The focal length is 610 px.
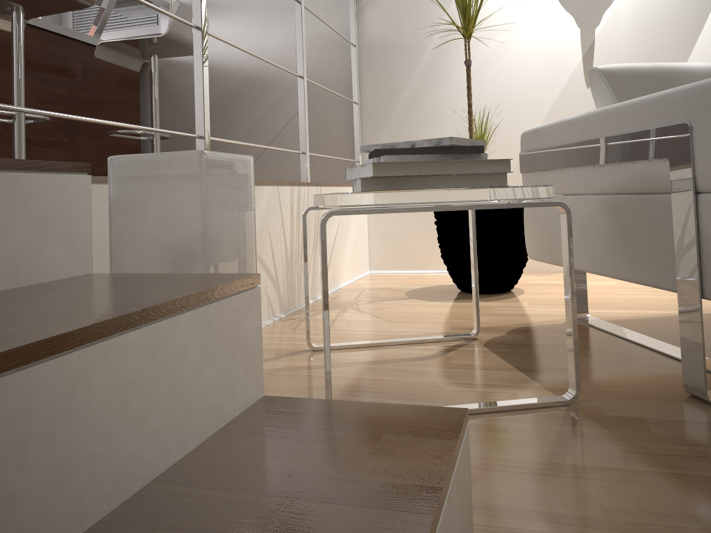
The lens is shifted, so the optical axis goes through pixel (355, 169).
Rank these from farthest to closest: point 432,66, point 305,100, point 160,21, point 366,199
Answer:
point 160,21, point 432,66, point 305,100, point 366,199

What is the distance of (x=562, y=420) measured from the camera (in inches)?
40.6

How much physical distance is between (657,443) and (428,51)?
2343 millimetres

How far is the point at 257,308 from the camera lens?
747 mm

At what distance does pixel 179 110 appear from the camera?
11.3ft

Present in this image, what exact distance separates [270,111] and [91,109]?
894 millimetres

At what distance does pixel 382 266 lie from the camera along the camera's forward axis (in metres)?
3.07

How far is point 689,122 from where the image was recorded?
110cm

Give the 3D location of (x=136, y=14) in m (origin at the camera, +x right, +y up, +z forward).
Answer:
(-1.26, 0.89, 3.50)

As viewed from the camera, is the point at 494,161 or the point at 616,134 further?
the point at 616,134

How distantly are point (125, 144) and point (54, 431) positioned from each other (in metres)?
3.05

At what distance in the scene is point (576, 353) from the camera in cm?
111

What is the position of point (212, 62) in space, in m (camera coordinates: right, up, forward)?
(-0.79, 0.60, 3.38)

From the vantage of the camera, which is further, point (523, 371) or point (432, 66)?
point (432, 66)

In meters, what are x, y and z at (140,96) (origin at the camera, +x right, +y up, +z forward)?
(-1.24, 0.42, 3.51)

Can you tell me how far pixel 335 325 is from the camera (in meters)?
1.85

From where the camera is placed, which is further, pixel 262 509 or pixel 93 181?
pixel 93 181

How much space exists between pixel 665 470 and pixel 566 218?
17.0 inches

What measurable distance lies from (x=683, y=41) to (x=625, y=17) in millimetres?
270

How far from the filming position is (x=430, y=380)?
4.18ft

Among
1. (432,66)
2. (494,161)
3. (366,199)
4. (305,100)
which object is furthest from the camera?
(432,66)

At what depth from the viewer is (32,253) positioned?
0.73 metres

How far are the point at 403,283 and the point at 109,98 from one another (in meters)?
1.80
